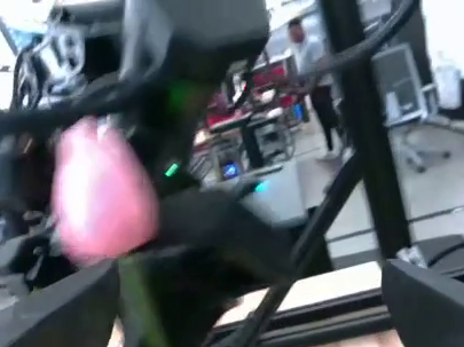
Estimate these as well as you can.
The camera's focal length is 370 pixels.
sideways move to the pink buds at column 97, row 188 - 5.5 cm left.
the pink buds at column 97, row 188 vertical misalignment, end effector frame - 1.6 cm up.
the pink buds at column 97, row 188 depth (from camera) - 13.7 cm.
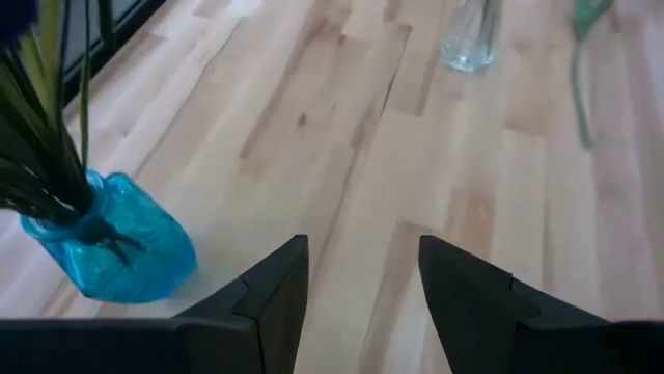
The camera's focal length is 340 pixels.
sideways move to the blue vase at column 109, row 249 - 15.1 cm left.
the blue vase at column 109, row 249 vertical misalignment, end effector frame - 5.0 cm down.
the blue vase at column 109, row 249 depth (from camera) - 20.7 cm.
